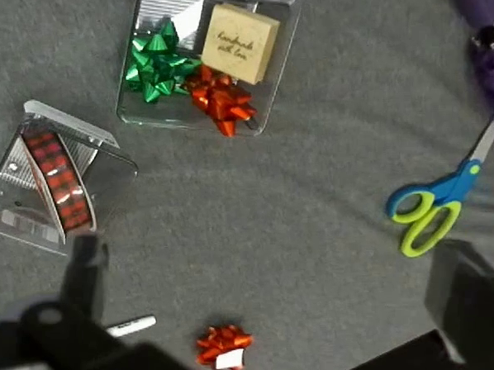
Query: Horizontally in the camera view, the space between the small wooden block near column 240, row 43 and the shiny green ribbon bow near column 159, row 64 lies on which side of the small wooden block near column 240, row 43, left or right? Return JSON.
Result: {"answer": "left"}
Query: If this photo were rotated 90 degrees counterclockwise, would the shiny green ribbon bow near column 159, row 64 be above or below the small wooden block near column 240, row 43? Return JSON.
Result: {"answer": "below"}
